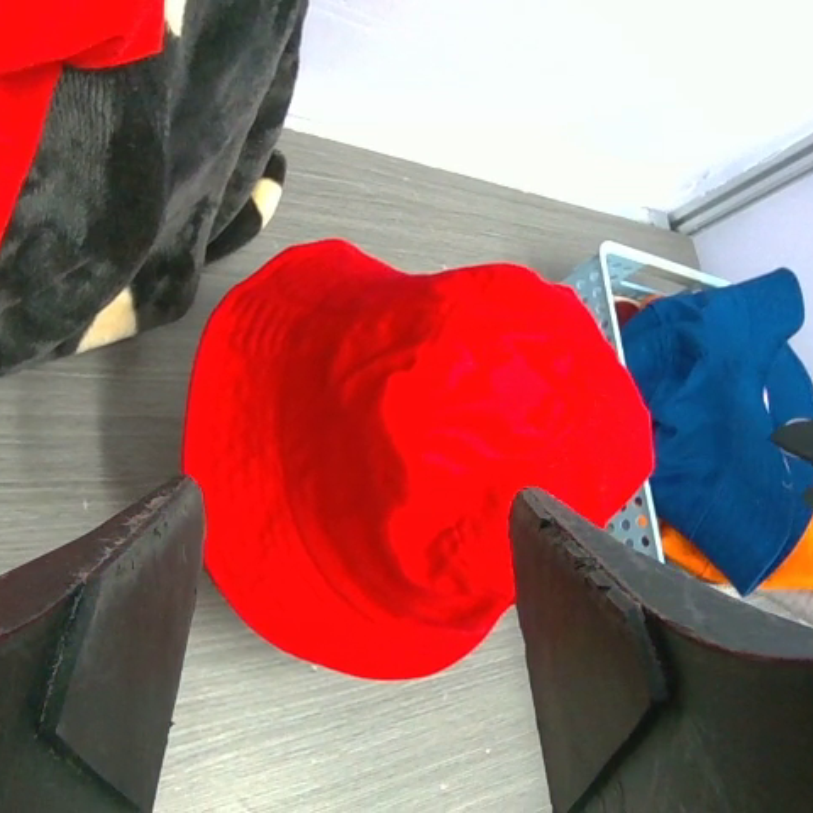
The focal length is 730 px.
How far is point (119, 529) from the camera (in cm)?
11.2
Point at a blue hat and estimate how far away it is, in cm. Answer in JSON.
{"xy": [710, 356], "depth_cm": 57.8}
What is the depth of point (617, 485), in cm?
30.6
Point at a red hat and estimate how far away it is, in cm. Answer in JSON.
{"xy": [402, 393], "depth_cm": 27.6}
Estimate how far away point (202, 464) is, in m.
0.329
